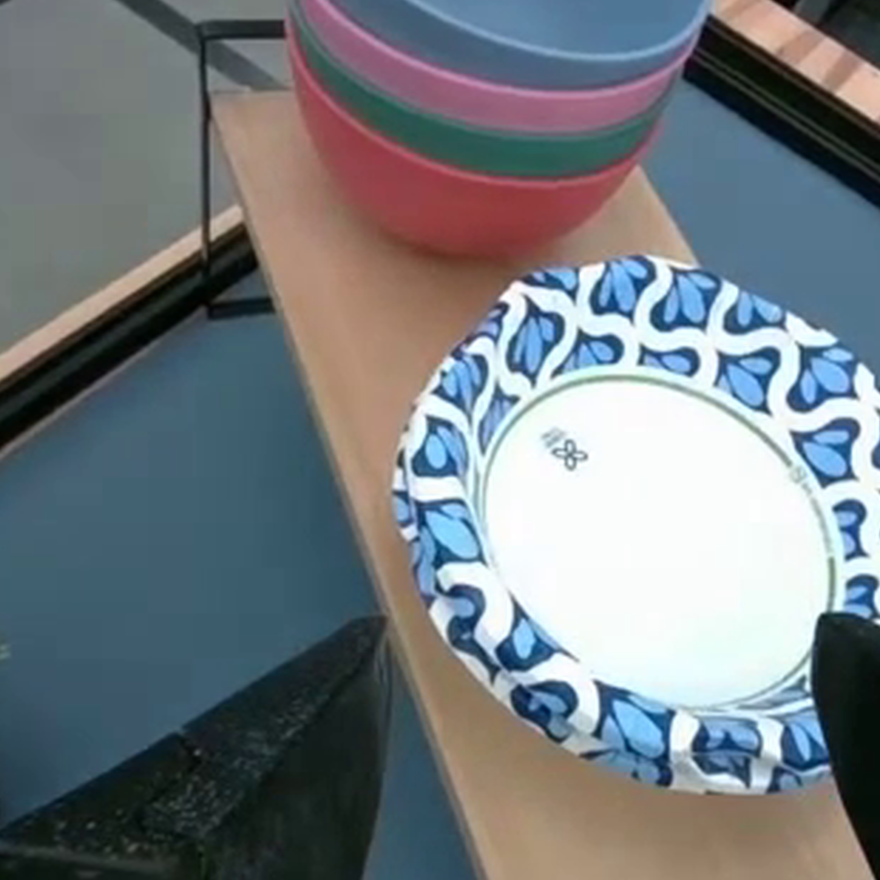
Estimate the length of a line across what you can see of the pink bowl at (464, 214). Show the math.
Real size ≈ 10.9 cm
Edge pixels: (309, 131), (597, 207)
Size in the image = √((597 - 309)² + (207 - 131)²) = 298 px
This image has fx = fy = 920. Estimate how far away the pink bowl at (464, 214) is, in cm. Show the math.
Depth = focal length · real size / size in the image = 920 · 10.9 / 298 = 33.7 cm
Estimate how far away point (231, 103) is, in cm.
39.8
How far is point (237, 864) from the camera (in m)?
0.062
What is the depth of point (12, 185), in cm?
149.1
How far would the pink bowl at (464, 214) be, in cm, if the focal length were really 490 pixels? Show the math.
Depth = focal length · real size / size in the image = 490 · 10.9 / 298 = 17.9 cm
